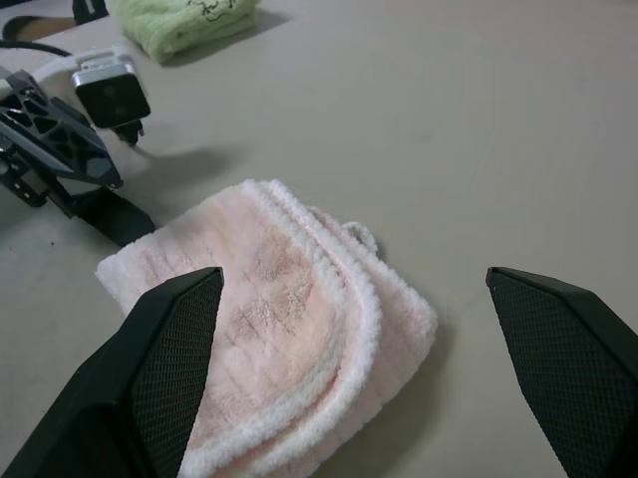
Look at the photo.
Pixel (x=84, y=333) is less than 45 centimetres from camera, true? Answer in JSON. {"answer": true}
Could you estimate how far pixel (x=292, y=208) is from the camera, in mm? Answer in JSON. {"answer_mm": 232}
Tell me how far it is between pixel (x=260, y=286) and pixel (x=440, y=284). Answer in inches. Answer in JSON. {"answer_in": 3.7}
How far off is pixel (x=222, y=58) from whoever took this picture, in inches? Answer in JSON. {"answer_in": 16.6}
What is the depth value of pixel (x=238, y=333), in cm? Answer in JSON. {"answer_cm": 19.5}
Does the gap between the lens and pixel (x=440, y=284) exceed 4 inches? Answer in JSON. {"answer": true}
